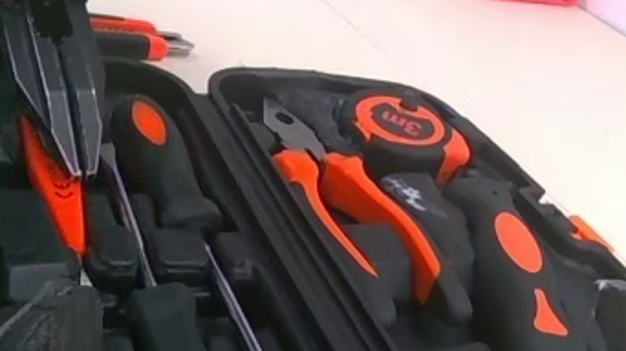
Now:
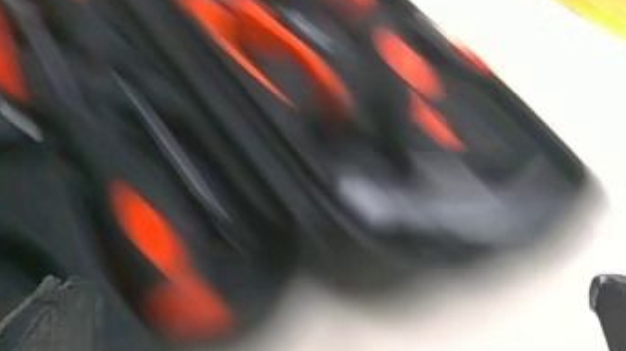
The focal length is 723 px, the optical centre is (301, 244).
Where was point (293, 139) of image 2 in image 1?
[382, 328]
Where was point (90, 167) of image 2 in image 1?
[144, 348]
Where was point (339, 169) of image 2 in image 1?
out of view
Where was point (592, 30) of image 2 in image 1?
out of view
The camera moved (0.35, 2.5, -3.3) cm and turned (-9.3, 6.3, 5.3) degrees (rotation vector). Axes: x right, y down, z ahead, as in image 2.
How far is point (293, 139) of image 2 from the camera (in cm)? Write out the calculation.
In image 1: (382, 328)
Lens distortion: small
Corrected for the turn = (382, 328) rotated by (9.3, -6.3, -5.3) degrees = (304, 206)
Disparity in y = 206 - 139 = 67 px
Pixels from centre = 206 - 244 = -38 px
Depth = (focal length * move down - pixels from centre * move ahead) / disparity = (723 * 2.5 - (-38) * (-3.3)) / 67 = (1807.5 - 125.4) / 67 = 1682.1 / 67 = 25.1 cm
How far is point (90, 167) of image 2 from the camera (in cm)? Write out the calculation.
In image 1: (144, 348)
Lens distortion: small
Corrected for the turn = (144, 348) rotated by (9.3, -6.3, -5.3) degrees = (66, 249)
Disparity in y = 249 - 167 = 82 px
Pixels from centre = 249 - 244 = 5 px
Depth = (focal length * move down - pixels from centre * move ahead) / disparity = (723 * 2.5 - 5 * (-3.3)) / 82 = (1807.5 - (-16.5)) / 82 = 1824 / 82 = 22.2 cm
